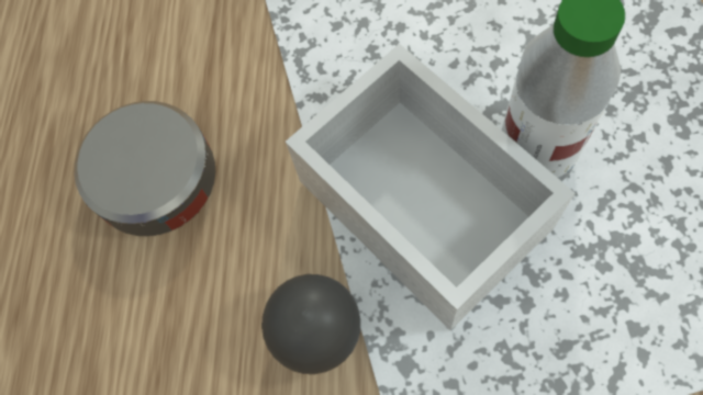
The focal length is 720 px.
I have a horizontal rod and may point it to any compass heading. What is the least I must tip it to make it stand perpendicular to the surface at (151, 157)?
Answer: Roughly 90°
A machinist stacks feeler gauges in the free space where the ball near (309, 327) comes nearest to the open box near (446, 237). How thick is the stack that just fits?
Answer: Roughly 30 mm
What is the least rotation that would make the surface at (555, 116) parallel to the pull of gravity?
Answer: Roughly 0°
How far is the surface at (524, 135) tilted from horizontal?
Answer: Roughly 90°
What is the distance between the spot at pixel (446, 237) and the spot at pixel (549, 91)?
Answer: Roughly 123 mm
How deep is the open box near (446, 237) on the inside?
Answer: Roughly 53 mm
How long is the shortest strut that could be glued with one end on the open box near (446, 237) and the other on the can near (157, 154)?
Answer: Roughly 57 mm
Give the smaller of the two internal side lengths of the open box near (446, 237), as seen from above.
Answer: Roughly 76 mm
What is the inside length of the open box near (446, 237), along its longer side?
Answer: Roughly 121 mm
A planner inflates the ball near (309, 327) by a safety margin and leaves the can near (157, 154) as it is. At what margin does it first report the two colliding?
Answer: Roughly 84 mm
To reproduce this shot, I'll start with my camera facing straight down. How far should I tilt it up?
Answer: Roughly 21°
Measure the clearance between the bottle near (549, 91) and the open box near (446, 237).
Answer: Roughly 6 mm
